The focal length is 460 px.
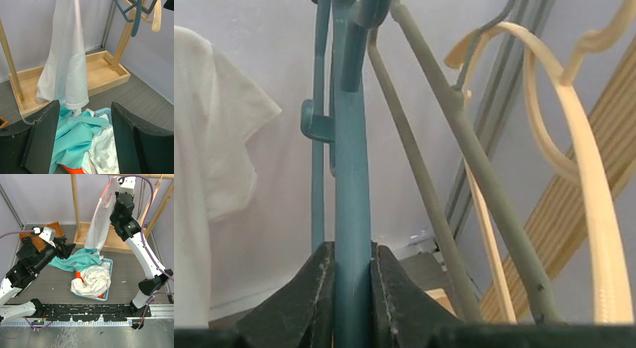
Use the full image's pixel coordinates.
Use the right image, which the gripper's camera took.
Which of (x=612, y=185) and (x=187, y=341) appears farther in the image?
(x=612, y=185)

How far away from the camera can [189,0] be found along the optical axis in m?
0.38

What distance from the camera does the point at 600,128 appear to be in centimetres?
32.8

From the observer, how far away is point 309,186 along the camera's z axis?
59.5 cm

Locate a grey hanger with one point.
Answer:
(473, 150)

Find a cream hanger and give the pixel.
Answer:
[588,206]

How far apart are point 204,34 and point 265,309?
38.5cm

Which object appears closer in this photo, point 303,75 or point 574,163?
point 574,163

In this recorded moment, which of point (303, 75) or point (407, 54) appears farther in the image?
point (407, 54)

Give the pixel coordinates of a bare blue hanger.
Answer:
(351, 146)

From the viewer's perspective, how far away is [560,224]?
0.38 m

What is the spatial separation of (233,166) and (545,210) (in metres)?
0.28

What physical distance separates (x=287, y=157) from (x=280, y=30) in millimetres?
160

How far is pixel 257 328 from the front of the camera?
2.96 inches

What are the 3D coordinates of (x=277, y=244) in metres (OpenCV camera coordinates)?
(-0.183, 0.101, 0.640)

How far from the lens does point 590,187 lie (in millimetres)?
213

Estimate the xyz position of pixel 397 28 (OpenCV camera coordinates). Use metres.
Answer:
(-0.009, -0.156, 0.507)

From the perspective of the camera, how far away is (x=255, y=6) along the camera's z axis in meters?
0.41

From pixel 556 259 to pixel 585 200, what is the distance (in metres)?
0.19

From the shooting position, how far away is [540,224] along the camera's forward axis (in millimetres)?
399
